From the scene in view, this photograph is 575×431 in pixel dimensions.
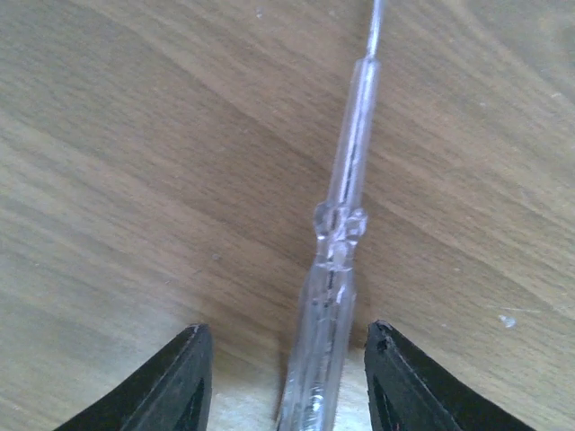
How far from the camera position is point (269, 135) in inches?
3.65

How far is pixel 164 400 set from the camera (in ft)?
0.206

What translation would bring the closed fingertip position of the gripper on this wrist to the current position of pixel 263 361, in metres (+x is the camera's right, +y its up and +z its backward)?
(-0.007, -0.006, -0.004)

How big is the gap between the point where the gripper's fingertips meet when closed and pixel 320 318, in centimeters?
1.1

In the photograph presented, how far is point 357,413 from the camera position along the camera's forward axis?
10.2 cm

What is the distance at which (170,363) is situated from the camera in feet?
0.229

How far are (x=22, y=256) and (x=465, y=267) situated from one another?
0.121 m

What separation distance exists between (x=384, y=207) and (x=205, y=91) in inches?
2.22

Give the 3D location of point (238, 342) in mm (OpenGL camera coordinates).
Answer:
(-13, -34, -98)

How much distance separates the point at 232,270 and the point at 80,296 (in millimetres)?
42

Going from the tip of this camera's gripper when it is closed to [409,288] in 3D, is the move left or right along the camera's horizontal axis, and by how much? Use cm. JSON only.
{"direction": "right", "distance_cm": 3.4}

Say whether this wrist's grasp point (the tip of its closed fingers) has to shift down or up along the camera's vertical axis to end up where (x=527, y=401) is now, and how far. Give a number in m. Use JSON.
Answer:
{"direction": "down", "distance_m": 0.021}

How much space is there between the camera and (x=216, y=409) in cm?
10.0

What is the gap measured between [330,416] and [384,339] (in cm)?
3.6

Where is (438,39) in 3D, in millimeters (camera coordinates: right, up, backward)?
(40, 48, -92)

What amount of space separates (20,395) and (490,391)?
0.442ft

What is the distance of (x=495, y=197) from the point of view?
97 millimetres

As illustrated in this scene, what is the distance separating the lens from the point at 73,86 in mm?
89

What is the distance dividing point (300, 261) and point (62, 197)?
0.214ft

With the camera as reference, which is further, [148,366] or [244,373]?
[244,373]

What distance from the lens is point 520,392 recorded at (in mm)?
104

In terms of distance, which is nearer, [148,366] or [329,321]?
[148,366]

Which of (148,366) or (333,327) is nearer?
(148,366)

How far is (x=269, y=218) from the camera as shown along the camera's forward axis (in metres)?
0.095

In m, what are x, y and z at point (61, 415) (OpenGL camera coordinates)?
(-0.063, -0.055, -0.098)
